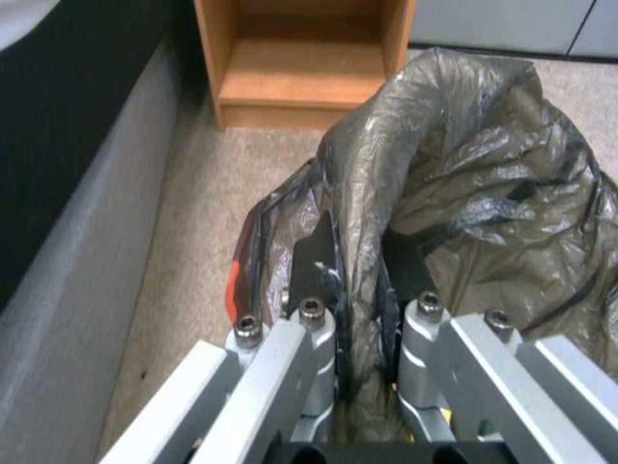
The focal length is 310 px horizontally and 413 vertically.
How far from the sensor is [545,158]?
20.1cm

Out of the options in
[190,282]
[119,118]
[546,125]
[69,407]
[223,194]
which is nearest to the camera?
[546,125]

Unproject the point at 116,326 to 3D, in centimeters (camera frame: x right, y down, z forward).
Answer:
(-27.1, 9.7, 44.3)

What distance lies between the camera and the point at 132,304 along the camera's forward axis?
48.6 cm

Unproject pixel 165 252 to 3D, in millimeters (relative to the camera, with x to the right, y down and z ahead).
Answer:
(-253, 23, 559)

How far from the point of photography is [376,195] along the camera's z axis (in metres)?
0.119

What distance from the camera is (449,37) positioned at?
88.6 cm

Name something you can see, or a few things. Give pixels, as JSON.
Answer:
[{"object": "liner", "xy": [476, 187]}]

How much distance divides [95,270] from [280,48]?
0.563 m

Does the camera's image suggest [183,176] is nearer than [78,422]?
No

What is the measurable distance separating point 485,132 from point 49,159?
0.395 metres

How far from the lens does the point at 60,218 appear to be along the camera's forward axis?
13.77 inches

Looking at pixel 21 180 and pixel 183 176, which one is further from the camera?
pixel 183 176

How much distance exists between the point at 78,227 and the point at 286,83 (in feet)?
1.542

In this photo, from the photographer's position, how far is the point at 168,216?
59.7cm

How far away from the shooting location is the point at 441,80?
154 mm

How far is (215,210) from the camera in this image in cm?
60.8

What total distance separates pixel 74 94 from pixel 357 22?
691 mm
